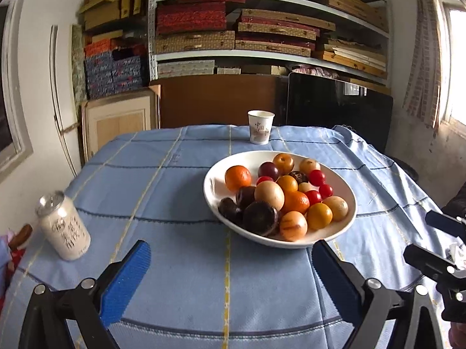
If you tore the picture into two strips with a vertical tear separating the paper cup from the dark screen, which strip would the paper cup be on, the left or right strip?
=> left
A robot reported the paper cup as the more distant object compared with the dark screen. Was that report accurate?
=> no
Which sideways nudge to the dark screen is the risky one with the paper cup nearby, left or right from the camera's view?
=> left
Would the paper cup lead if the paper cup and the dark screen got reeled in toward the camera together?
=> yes
